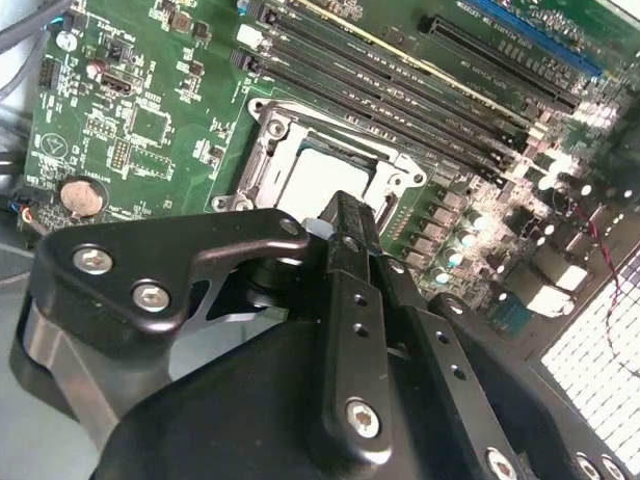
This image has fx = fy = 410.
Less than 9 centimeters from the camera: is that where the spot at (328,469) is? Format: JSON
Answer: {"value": true}
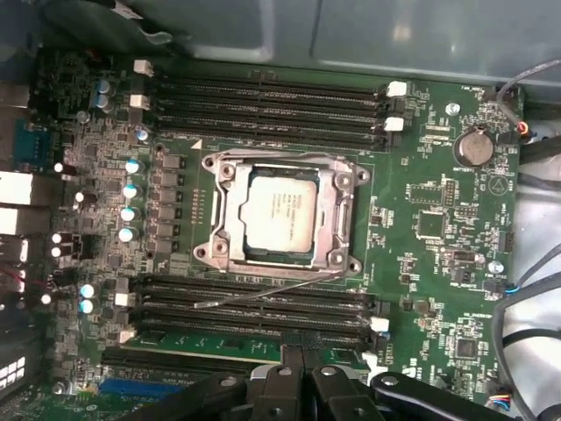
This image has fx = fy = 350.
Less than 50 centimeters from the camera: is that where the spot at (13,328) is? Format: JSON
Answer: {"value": true}
